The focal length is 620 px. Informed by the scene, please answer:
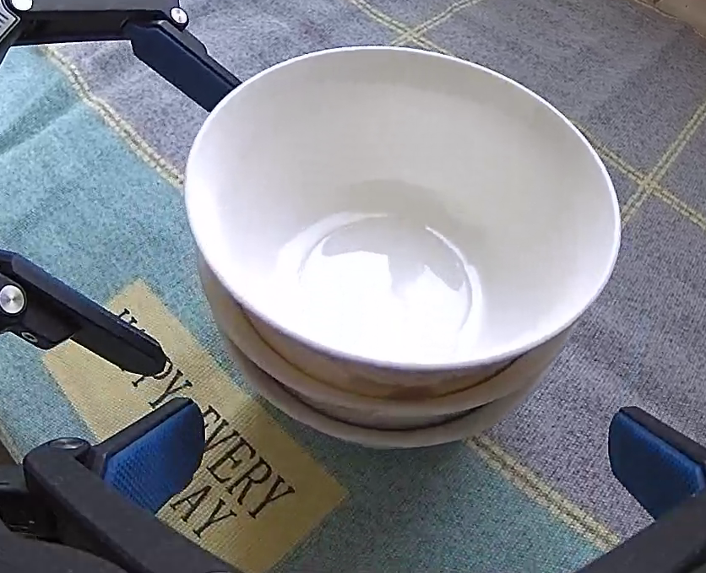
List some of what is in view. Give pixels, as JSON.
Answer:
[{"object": "bowls", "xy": [401, 233]}]

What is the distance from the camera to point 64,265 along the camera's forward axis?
247mm

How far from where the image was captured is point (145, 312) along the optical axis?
236 mm

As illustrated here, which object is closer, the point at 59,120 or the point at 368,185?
the point at 368,185

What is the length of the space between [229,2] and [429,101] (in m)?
0.22

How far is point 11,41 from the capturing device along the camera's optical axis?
0.16 meters

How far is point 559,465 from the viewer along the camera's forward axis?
20.5cm

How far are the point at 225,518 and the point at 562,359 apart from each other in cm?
13.4

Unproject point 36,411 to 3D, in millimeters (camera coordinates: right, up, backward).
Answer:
(-120, -48, -213)

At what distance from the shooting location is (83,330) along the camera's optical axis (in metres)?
0.16

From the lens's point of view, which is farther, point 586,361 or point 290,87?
point 586,361

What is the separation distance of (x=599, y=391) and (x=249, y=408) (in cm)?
12.7

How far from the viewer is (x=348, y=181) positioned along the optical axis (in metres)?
0.19

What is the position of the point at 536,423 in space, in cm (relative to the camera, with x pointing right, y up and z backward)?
(6.5, -4.9, -21.4)

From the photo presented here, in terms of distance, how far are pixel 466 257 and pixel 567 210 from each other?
0.110ft

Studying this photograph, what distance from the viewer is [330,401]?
0.474ft

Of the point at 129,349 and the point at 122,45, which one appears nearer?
the point at 129,349

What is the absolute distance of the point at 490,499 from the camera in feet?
0.66
